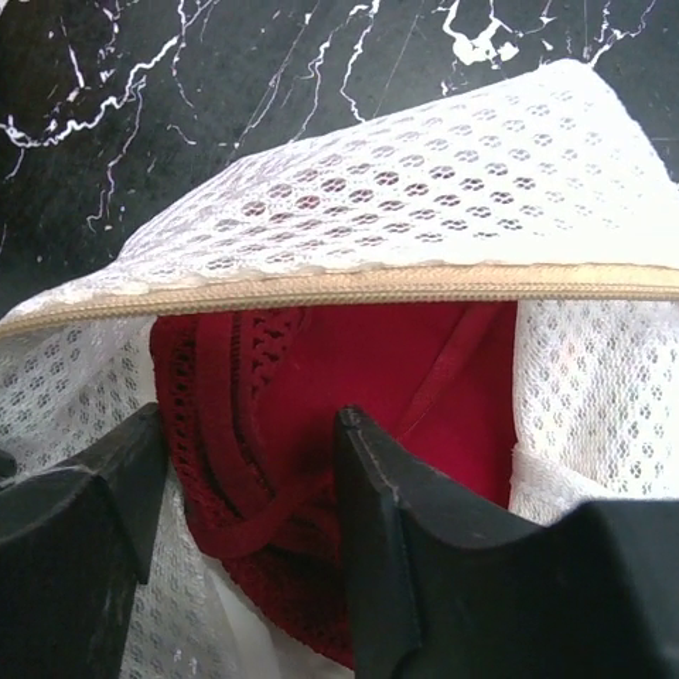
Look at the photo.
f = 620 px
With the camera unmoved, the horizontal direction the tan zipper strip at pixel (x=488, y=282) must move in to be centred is left.
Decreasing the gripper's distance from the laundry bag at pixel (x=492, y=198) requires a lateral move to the right.
